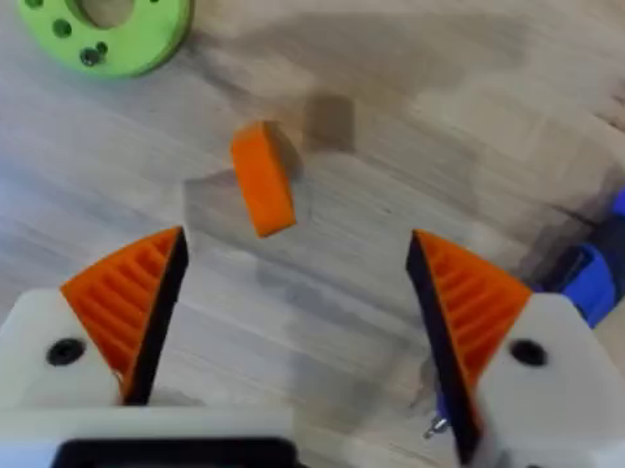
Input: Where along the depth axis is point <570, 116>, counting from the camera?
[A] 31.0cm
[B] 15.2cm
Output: A
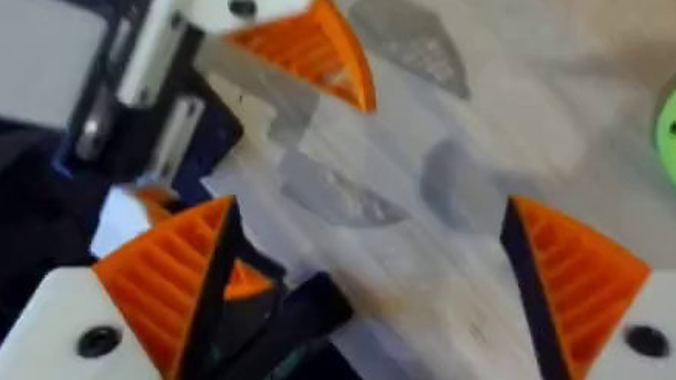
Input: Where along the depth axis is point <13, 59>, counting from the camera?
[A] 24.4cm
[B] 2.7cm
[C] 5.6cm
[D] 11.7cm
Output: A
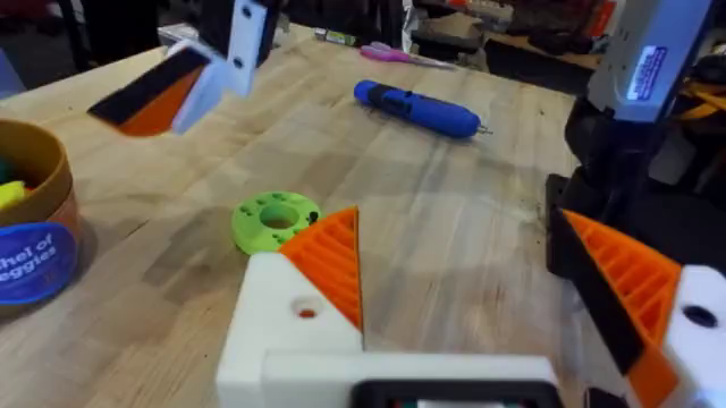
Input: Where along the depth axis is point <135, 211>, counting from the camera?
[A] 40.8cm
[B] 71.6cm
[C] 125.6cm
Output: A
